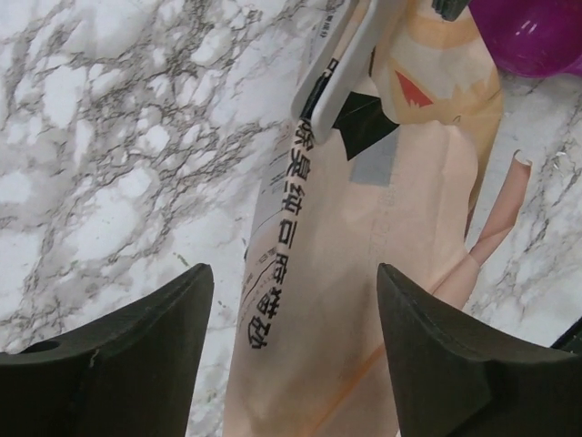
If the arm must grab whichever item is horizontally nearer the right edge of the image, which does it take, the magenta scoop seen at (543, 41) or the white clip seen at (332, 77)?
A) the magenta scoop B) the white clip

A

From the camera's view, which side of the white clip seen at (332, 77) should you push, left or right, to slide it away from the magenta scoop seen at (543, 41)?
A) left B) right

B

